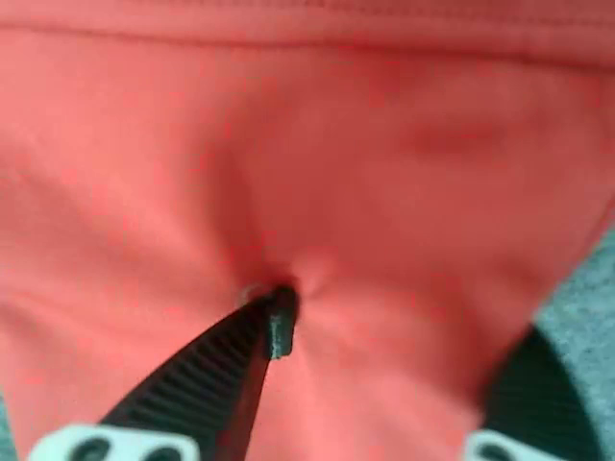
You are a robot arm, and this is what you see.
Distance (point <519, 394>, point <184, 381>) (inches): 2.7
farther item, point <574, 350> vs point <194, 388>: point <574, 350>
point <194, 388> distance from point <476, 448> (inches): 2.2
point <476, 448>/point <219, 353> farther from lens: point <219, 353>
